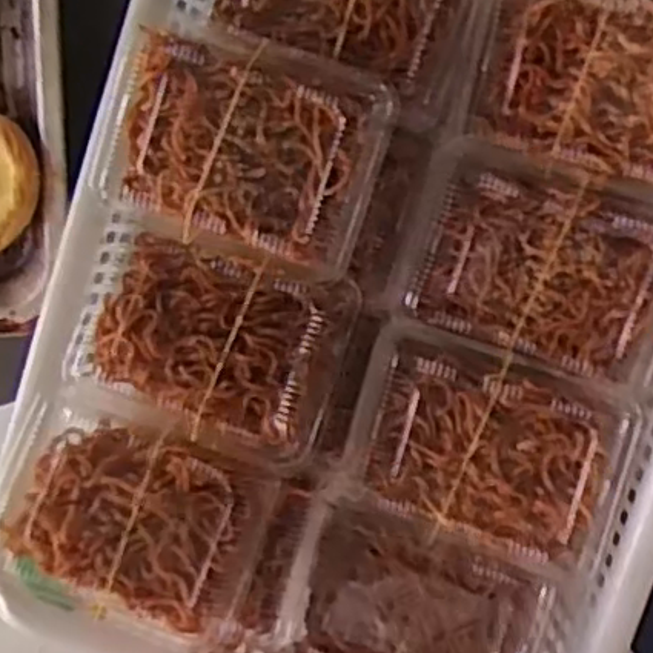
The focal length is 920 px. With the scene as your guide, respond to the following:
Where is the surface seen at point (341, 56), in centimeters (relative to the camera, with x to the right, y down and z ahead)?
(0.7, -11.6, 39.1)

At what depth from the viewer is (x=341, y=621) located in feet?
1.442

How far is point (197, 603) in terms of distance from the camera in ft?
1.298

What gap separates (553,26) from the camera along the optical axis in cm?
38.8

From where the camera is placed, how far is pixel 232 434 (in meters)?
0.397

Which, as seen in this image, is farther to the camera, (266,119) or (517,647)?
(517,647)

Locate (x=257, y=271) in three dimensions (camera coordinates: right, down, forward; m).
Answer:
(-0.030, -0.024, 0.398)

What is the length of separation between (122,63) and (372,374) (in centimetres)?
17.5

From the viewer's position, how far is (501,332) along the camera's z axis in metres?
0.409

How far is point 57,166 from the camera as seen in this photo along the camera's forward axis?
0.439 metres

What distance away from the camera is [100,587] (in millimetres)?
397

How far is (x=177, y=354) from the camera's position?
401 millimetres

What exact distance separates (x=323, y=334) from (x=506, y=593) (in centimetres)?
14.6

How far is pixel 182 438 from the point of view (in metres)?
0.402

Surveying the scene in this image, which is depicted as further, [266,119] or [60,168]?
[60,168]

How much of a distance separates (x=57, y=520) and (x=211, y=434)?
7.9 centimetres

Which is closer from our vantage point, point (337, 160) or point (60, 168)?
point (337, 160)

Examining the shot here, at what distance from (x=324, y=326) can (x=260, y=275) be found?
36 mm

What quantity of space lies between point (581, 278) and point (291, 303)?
5.00 inches

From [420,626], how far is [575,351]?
0.146 meters

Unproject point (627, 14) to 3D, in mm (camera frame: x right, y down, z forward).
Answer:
(123, -128, 372)
